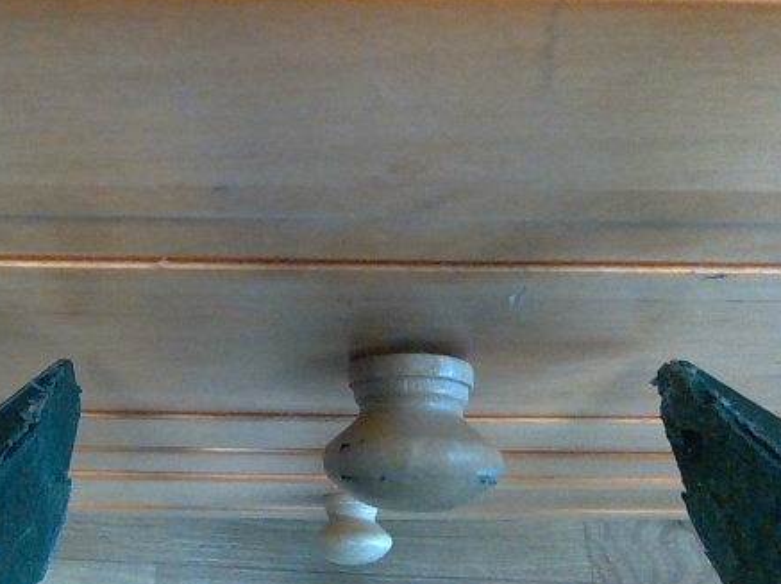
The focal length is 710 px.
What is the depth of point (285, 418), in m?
0.136
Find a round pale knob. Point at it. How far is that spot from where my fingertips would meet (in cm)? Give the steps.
Where the fingertips would meet: pixel (354, 379), depth ≈ 10.0 cm
Round pale knob: pixel (351, 540), depth ≈ 22.2 cm
Ahead = object depth − fingertip depth = 22.2 − 10.0 = 12.2 cm
Right of the fingertips ≈ 0.9 cm
Down from the fingertips ≈ 7.8 cm
Total distance = √(ahead² + right² + down²) = √(12.2² + 0.9² + 7.8²) = 14.5 cm
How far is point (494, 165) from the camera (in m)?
0.061
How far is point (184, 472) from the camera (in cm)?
18.8
